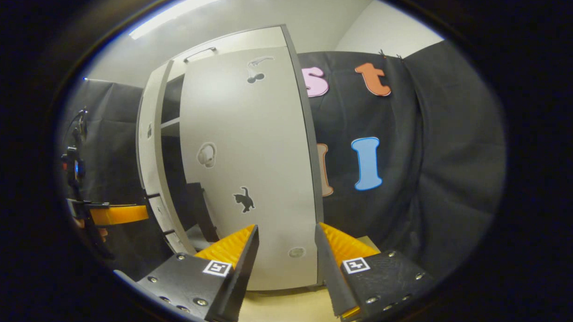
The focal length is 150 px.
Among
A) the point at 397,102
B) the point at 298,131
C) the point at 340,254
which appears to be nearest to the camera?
the point at 340,254

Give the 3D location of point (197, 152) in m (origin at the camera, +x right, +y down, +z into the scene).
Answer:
(-0.234, -0.027, 0.342)

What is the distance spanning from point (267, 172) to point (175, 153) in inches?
18.29

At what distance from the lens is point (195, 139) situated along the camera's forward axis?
33.9 centimetres

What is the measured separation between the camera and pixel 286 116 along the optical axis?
0.31 m

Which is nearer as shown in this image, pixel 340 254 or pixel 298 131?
pixel 340 254

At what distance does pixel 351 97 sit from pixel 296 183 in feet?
2.25

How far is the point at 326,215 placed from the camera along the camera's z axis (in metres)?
0.82

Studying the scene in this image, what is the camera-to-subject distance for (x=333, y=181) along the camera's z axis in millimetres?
784

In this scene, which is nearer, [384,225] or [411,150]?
[411,150]

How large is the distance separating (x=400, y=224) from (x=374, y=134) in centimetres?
68.6

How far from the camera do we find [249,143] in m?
0.32

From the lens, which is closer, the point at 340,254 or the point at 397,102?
the point at 340,254

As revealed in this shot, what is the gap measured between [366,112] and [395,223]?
80.1cm

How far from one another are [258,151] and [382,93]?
0.79 meters

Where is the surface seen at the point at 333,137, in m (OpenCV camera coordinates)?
(0.249, -0.141, 0.762)

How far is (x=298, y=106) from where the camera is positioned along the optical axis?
30.3cm

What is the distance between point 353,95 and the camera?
0.70 metres

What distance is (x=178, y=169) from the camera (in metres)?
0.51

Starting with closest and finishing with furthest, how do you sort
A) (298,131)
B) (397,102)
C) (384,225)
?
(298,131), (397,102), (384,225)

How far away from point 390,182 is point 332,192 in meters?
0.35

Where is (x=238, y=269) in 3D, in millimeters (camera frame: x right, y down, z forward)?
(-29, 74, 64)

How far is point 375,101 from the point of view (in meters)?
0.66
